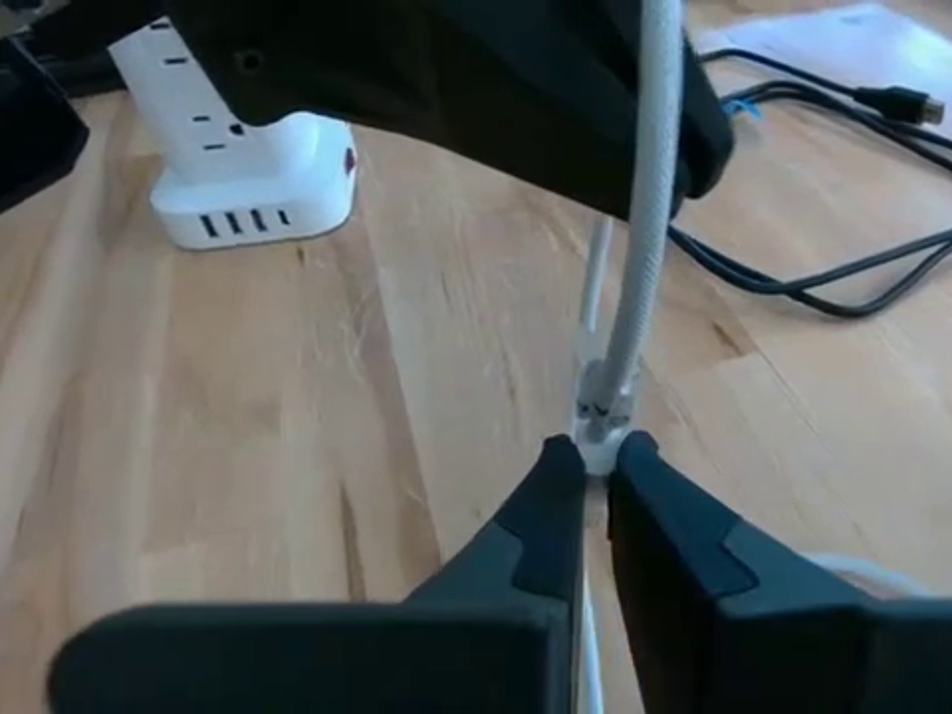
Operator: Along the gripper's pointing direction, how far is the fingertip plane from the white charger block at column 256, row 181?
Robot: 0.198 m
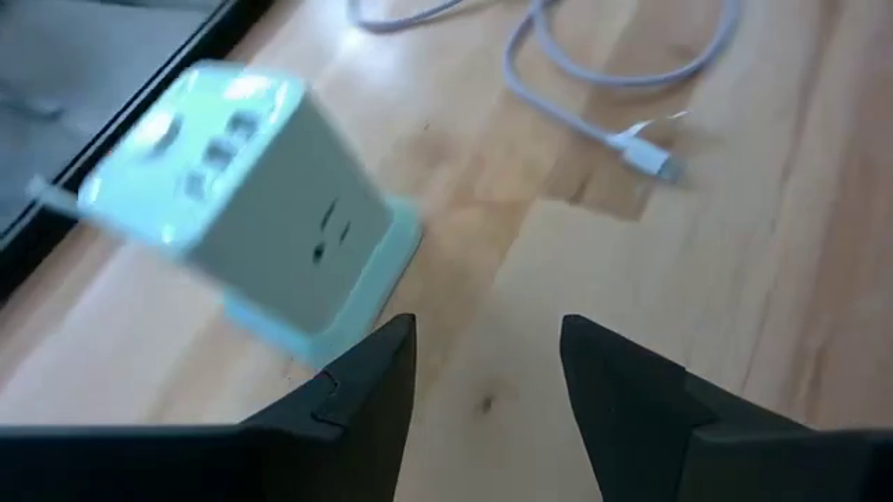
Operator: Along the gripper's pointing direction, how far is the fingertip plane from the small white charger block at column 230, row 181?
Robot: 0.030 m
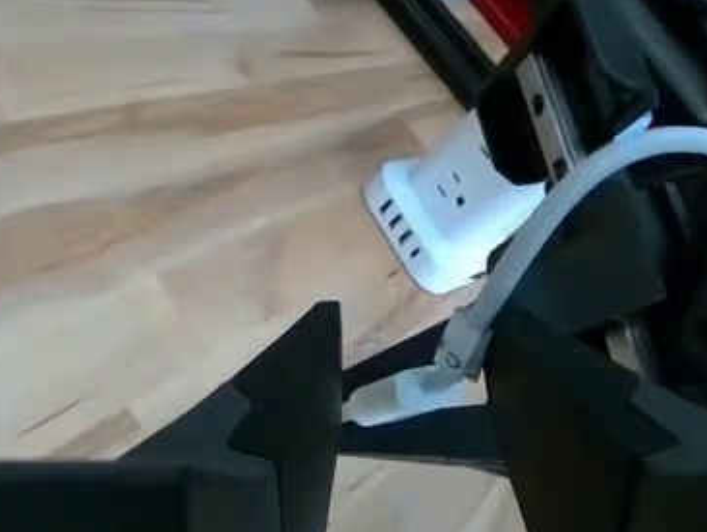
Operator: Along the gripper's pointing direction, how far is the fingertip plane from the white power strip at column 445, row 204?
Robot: 0.248 m
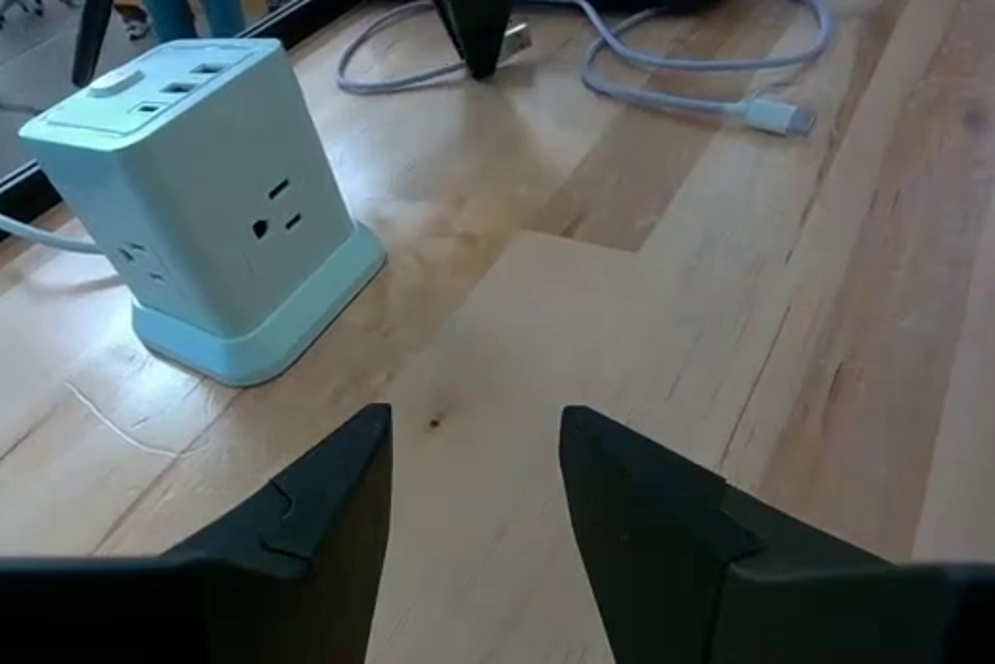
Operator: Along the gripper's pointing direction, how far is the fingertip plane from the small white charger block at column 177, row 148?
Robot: 0.077 m
